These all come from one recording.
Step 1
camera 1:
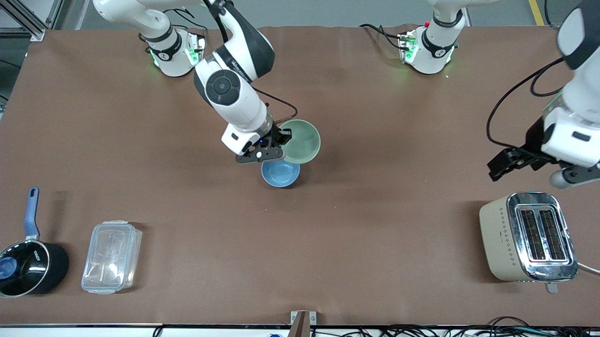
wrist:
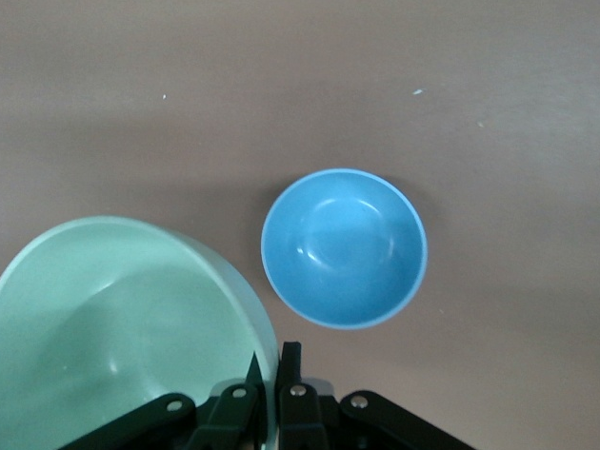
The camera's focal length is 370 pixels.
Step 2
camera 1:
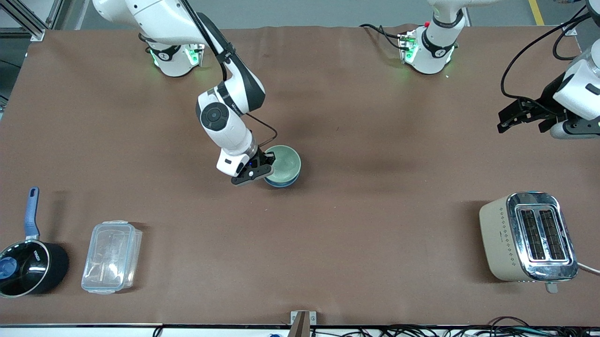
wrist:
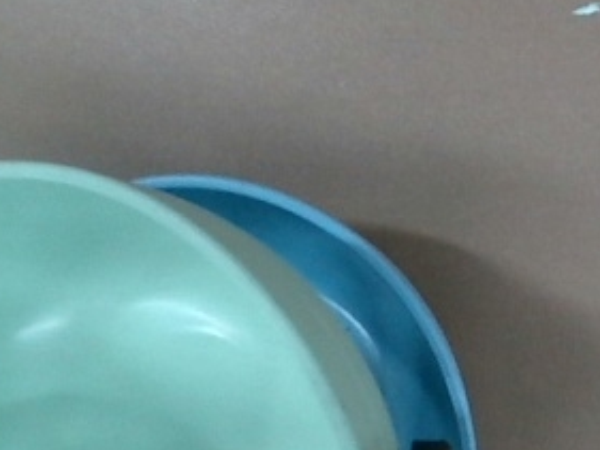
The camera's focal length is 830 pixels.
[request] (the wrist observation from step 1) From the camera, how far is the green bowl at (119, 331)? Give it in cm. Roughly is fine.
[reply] 18 cm.
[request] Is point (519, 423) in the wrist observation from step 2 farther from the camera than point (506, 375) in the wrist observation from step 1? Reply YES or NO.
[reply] NO.
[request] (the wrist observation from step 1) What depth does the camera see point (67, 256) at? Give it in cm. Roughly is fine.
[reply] 15 cm.
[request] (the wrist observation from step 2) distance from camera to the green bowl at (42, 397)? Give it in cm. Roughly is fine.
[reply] 19 cm.
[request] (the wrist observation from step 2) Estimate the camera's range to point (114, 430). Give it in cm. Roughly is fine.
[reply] 19 cm.
